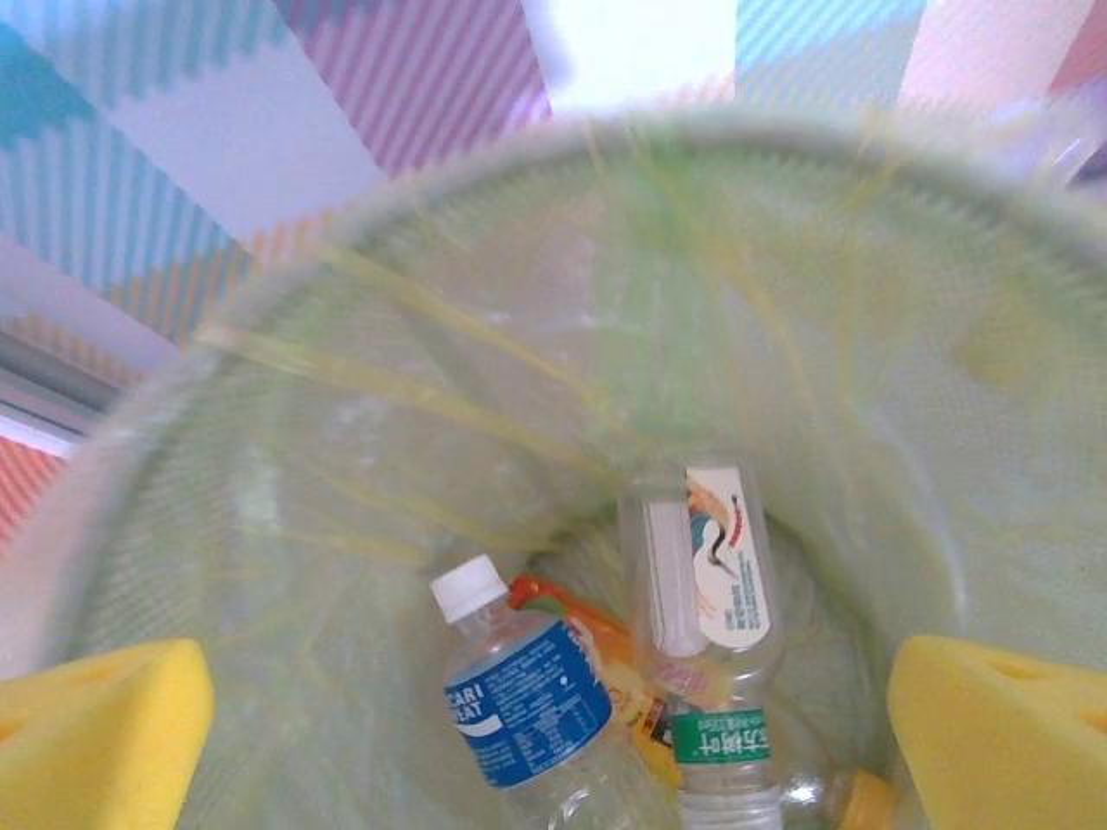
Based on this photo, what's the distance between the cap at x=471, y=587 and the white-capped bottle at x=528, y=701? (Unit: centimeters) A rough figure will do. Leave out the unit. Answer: 5
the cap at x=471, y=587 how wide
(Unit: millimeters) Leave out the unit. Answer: 21
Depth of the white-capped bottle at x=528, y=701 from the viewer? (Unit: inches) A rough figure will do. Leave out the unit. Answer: 11
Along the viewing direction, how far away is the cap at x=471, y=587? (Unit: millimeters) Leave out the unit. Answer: 302
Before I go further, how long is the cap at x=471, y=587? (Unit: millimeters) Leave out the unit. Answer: 30
